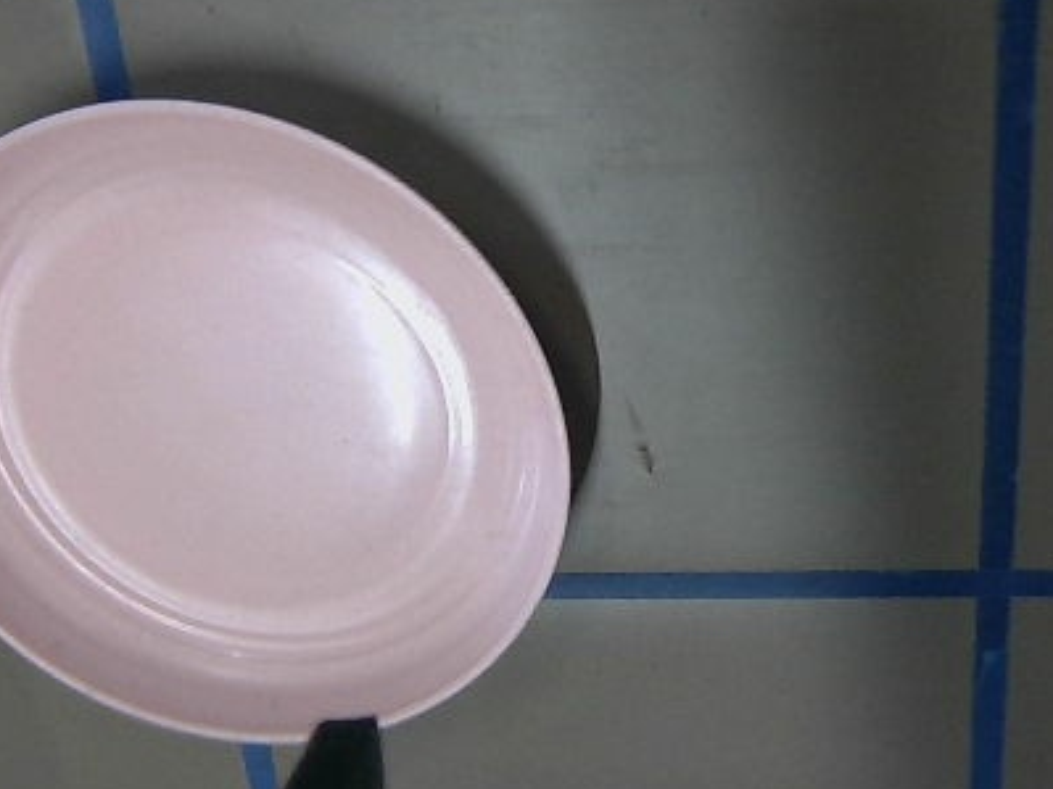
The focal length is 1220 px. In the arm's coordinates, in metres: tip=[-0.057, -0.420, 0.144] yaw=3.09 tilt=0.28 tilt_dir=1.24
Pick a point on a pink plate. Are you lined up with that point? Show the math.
Pink plate: at (220, 428)
Going straight down, the gripper lands at: (752, 277)
Error right in the picture ≈ -0.151 m
Error up in the picture ≈ -0.049 m
Picture right, in the arm's axes = (cos(yaw), sin(yaw)) = (cos(3.09), sin(3.09)) = (-0.999, 0.052)
Picture up, in the arm's axes = (-sin(yaw), cos(yaw)) = (-0.052, -0.999)
Move = error right * picture right + error up * picture up = -0.151 * (-0.999, 0.052) + (-0.049) * (-0.052, -0.999) = (0.153, 0.041) m
Goal = tip + move = (-0.057, -0.420) + (0.153, 0.041) = (0.096, -0.379) m
Distance to move = sqrt(0.153^2 + 0.041^2) = 0.158 m
Lined up (within 0.02 m)? 0.158 >= 0.02, so no
